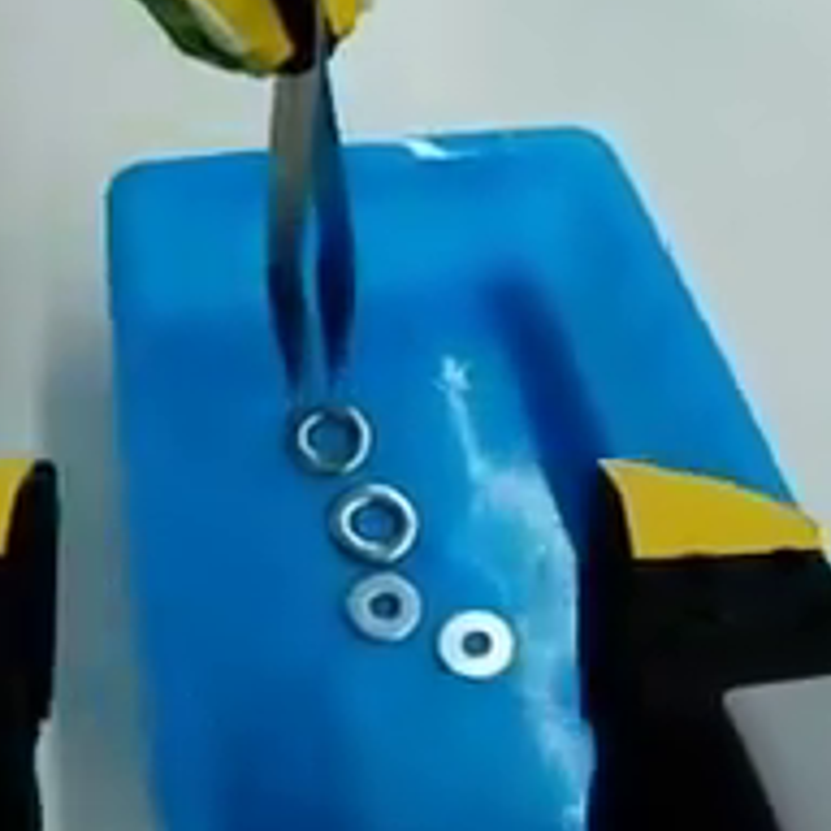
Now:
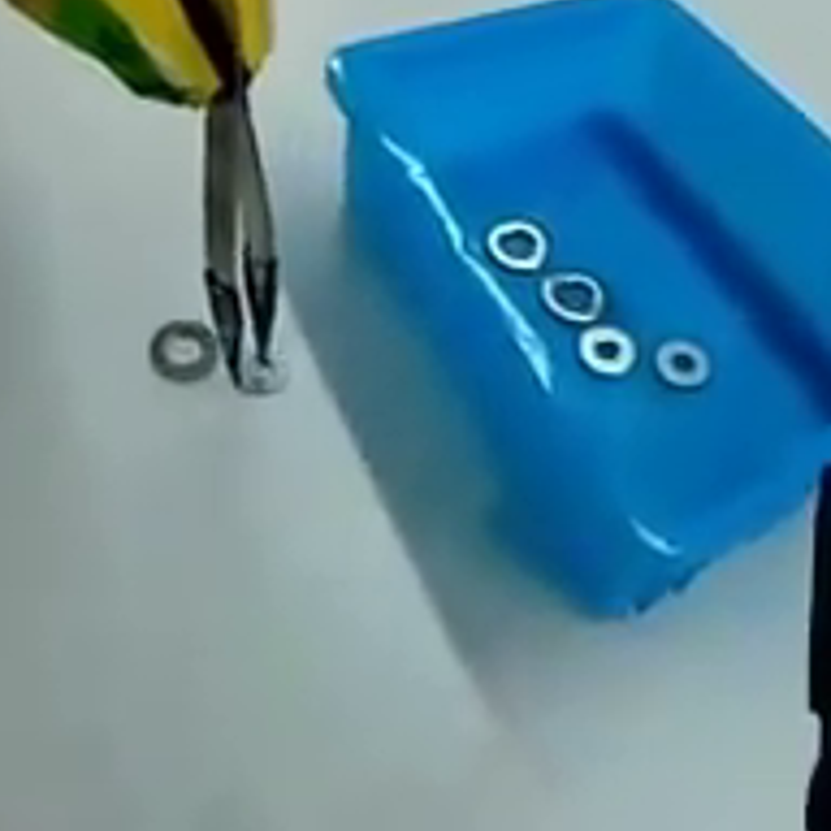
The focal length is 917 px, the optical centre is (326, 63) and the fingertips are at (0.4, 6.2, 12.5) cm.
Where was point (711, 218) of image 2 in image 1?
[594, 442]
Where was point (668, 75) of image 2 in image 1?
[585, 247]
